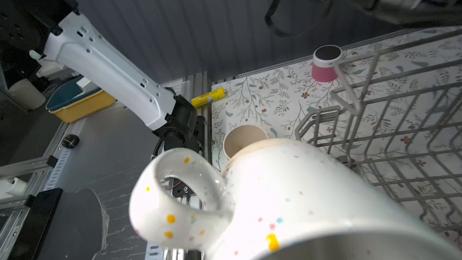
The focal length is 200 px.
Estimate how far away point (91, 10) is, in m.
0.546
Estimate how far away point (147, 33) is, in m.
0.591
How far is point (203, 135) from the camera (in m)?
0.514
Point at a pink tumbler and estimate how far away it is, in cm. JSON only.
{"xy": [328, 53], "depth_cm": 47.6}
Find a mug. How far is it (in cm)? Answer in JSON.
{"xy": [274, 229], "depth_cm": 5.8}
